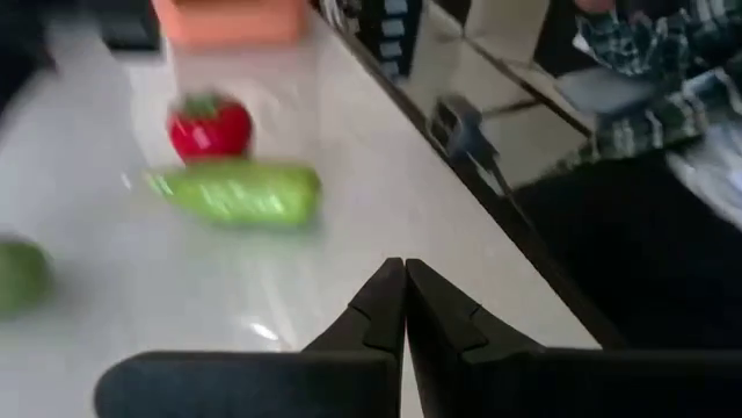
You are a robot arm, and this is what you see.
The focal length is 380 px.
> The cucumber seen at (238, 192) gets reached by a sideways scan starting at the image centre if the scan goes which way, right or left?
Left.
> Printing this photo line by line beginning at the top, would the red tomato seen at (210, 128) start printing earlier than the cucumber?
Yes.
